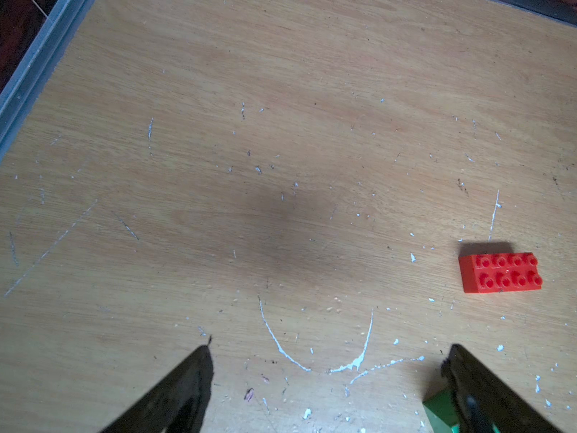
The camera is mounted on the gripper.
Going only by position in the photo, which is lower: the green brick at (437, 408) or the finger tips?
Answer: the green brick at (437, 408)
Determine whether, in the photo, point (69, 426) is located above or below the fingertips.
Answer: below
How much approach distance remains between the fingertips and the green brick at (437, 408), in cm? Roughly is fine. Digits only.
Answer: 5
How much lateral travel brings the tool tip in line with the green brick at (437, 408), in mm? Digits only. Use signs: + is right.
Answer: 89
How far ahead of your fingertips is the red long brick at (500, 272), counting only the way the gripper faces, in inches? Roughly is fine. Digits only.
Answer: 5
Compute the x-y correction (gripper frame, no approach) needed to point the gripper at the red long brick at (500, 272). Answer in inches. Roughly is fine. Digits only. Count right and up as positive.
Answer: [6, -2]
